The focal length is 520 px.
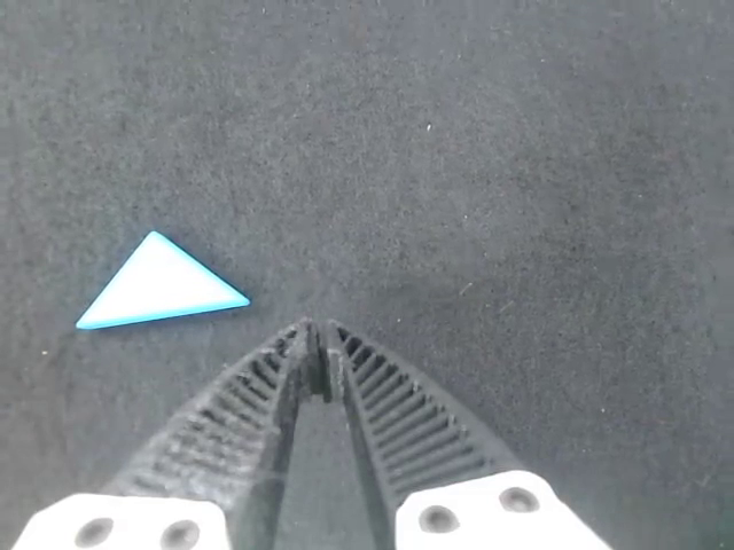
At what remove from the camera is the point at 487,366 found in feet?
0.501

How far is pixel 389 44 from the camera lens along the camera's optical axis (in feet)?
0.555

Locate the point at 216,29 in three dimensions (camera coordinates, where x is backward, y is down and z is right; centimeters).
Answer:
(-16.9, -7.7, -4.7)

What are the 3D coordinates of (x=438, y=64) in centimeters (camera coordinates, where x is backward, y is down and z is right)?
(-16.8, -6.5, 2.5)

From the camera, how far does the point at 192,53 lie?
0.168 m

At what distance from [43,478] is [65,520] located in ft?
0.303

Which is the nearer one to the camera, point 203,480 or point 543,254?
point 203,480

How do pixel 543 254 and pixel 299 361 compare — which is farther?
pixel 543 254

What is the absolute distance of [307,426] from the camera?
0.150 m

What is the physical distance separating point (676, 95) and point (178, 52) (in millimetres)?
160

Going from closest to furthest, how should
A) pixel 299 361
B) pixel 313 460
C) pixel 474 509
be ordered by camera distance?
1. pixel 474 509
2. pixel 299 361
3. pixel 313 460

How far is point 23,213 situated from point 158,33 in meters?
0.071

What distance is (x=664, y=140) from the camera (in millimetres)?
164

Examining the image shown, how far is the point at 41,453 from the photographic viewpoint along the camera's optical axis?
0.486ft

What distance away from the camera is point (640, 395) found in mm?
152

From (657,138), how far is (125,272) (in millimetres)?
166

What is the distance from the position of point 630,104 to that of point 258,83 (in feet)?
0.388

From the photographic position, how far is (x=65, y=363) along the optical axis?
0.152 meters

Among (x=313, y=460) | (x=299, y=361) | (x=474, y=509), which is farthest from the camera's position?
(x=313, y=460)

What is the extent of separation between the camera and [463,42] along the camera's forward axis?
0.556ft

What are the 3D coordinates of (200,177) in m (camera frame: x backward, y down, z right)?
(-0.161, -0.028, -0.049)

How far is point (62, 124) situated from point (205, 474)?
13.1 cm

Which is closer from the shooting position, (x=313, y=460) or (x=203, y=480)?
(x=203, y=480)
